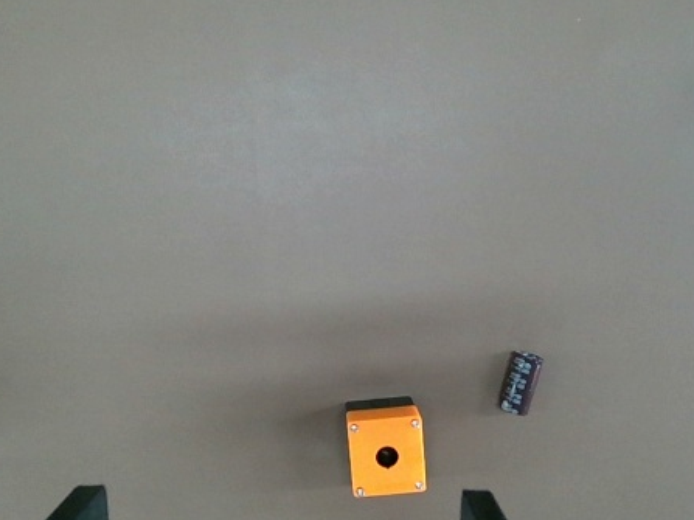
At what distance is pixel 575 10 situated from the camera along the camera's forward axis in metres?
0.60

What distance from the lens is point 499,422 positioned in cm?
63.9

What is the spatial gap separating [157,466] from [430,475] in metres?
0.29

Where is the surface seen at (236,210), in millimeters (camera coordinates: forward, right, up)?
(609, -112, 50)

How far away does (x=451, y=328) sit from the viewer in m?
0.63

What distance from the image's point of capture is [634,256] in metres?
0.63

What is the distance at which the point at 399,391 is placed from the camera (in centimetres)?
63.2

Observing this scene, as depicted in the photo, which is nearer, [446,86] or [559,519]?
[446,86]

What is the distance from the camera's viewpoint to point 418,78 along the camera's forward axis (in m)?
0.60

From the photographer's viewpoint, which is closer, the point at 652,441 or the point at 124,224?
the point at 124,224

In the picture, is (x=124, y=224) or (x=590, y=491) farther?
(x=590, y=491)

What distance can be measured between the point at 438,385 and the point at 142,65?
44.3 centimetres

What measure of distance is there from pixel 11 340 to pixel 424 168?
46.4 cm

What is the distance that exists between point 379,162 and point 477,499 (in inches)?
19.37

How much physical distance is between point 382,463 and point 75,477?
334 millimetres

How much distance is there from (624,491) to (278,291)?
17.18 inches

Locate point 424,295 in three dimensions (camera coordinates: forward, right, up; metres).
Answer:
(0.624, 0.080, -0.037)

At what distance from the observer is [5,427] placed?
24.45 inches

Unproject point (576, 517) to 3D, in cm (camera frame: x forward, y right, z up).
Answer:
(65.2, 25.3, -28.4)

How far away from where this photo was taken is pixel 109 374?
0.62 m

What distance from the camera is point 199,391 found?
0.62 metres
